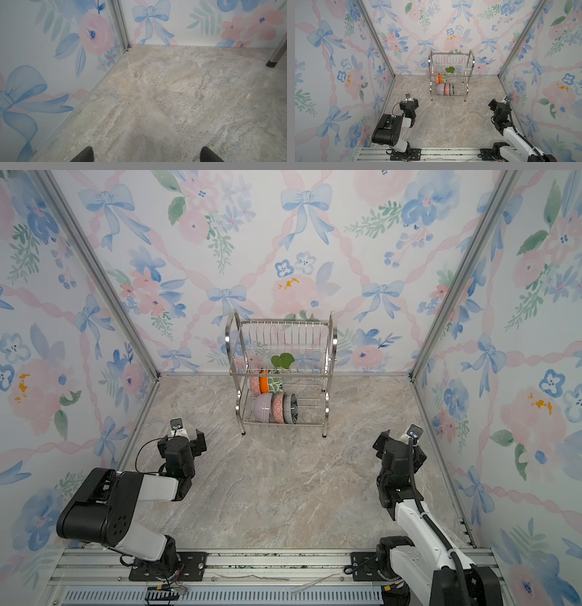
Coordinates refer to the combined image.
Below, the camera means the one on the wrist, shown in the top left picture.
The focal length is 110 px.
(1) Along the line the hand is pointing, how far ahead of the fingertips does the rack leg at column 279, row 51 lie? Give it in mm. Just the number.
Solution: 184
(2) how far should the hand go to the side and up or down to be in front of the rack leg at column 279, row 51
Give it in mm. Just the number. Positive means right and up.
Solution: [289, 45]
